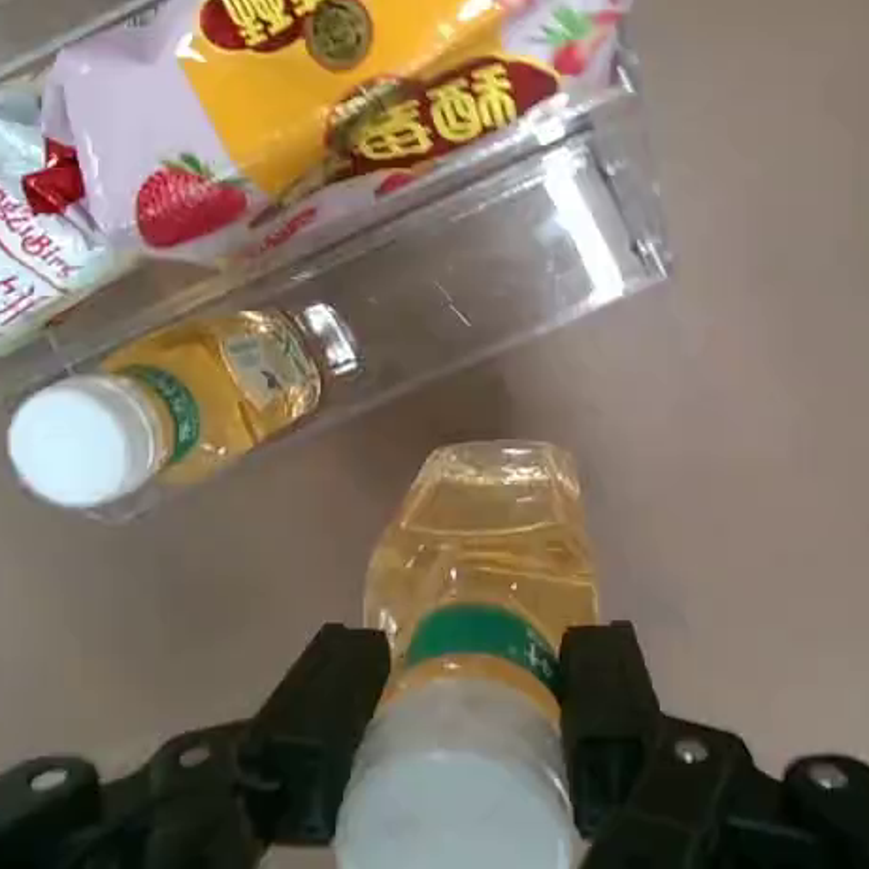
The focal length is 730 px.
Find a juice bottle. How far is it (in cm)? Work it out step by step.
Pixel: (196, 393)
Edge pixels: (148, 336), (214, 469)
Size in pixels = sqrt((214 - 148)**2 + (469 - 336)**2) = 148 px
Actual size ~ 5.7 cm
Distance = focal length * actual size / size in pixels = 730 * 5.7 / 148 = 28.1 cm
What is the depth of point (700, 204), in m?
0.369
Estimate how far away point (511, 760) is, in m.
0.104
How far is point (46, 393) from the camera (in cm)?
22.3
